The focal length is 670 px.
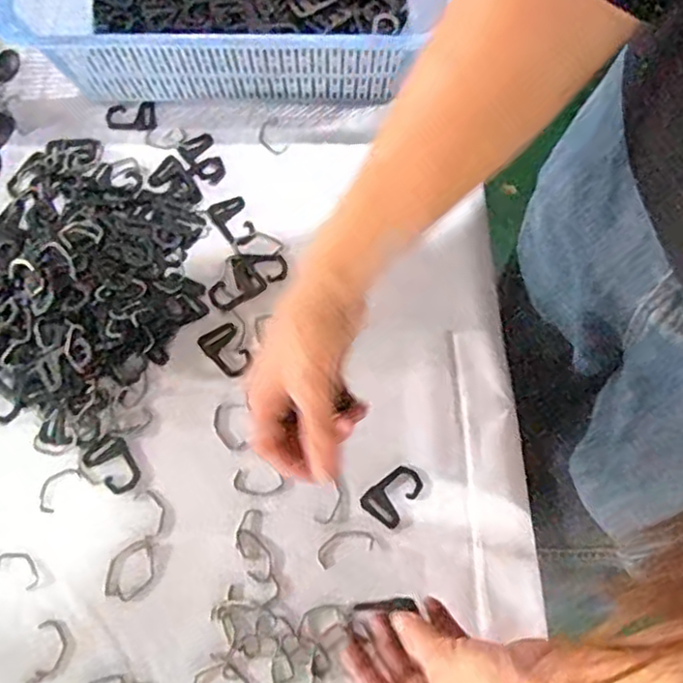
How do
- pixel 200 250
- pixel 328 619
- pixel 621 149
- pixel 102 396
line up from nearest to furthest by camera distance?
1. pixel 621 149
2. pixel 328 619
3. pixel 102 396
4. pixel 200 250

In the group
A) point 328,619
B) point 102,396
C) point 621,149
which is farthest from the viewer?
point 102,396

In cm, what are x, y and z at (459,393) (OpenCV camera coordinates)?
(8.7, 3.8, 49.8)

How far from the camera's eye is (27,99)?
58.0 cm

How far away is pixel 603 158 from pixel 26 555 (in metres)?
0.445

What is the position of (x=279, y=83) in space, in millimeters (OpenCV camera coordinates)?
(-51, -212, 550)

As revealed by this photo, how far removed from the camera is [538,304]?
20.72 inches

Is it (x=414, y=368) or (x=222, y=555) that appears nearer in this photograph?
(x=222, y=555)

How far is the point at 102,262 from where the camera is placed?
0.506 m

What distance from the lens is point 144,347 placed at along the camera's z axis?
492 millimetres

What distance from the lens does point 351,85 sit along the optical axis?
21.74 inches

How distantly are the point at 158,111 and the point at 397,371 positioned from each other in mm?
307

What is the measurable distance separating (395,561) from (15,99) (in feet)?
1.621

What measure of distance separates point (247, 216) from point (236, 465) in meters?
0.200

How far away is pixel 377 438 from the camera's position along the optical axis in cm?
47.5

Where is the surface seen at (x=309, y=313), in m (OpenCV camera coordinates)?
(-0.017, -0.015, 0.358)

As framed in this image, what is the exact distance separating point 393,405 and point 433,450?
4.3cm

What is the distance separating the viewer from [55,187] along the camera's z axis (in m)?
0.547

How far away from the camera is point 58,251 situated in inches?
19.57

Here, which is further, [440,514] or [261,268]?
[261,268]

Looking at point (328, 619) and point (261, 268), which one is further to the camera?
point (261, 268)

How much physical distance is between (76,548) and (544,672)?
0.304 metres

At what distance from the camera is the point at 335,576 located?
445 millimetres
